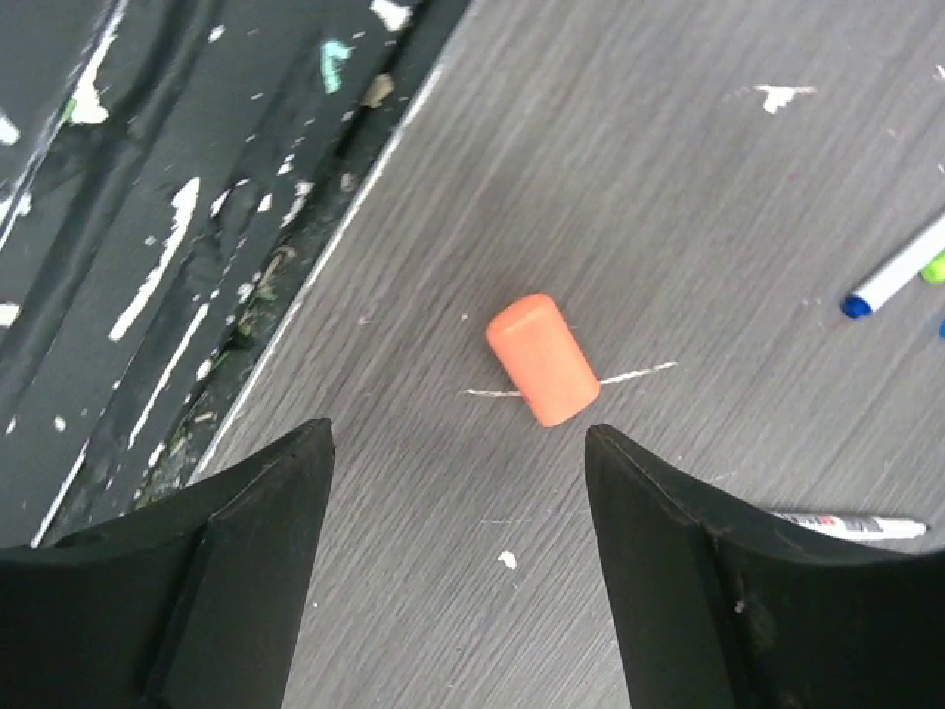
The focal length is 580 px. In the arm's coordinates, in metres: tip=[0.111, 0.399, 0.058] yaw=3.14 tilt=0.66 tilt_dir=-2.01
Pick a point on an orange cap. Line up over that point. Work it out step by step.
Orange cap: at (533, 343)
Where the gripper would land: (416, 379)
Gap right in the picture ≈ 0.033 m
Gap up in the picture ≈ 0.014 m
Picture right, in the arm's axes = (cos(yaw), sin(yaw)) = (cos(3.14), sin(3.14)) = (-1.000, 0.002)
Picture up, in the arm's axes = (-sin(yaw), cos(yaw)) = (-0.002, -1.000)
Move = gap right × picture right + gap up × picture up = 0.033 × (-1.000, 0.002) + 0.014 × (-0.002, -1.000) = (-0.033, -0.014) m
Target = tip + move = (0.111, 0.399) + (-0.033, -0.014) = (0.078, 0.385) m
Length of the move = √((-0.033)² + (-0.014)²) = 0.036 m
Lined up before moving (within 0.02 m)? 0.036 ≥ 0.02, so no
